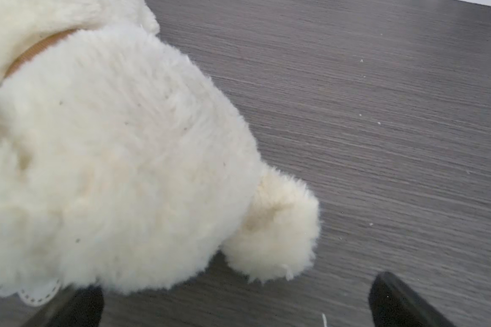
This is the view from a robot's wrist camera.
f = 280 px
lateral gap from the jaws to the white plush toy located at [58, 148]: left by 50 millimeters
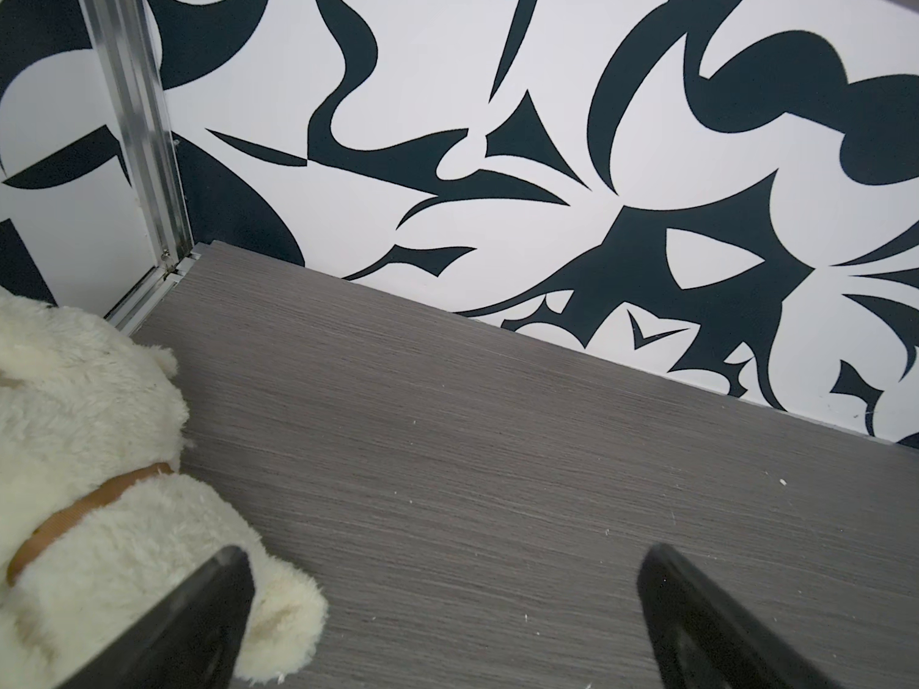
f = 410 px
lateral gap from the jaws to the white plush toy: left by 215 millimeters
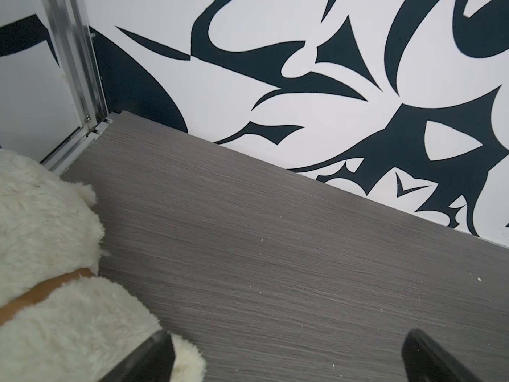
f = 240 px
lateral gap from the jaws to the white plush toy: left by 198 millimeters
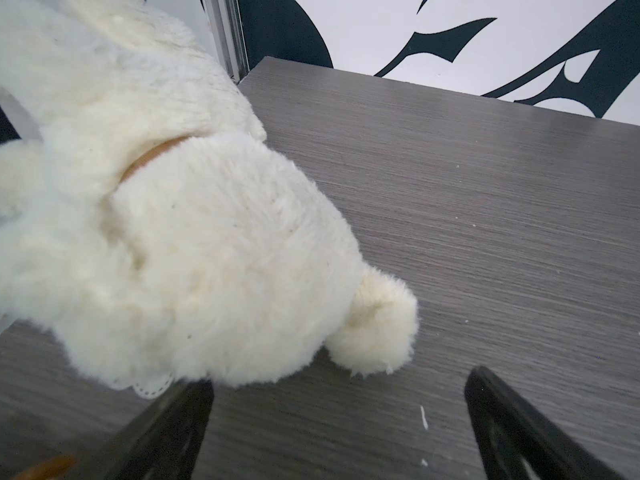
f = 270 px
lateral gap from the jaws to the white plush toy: left by 51 millimeters
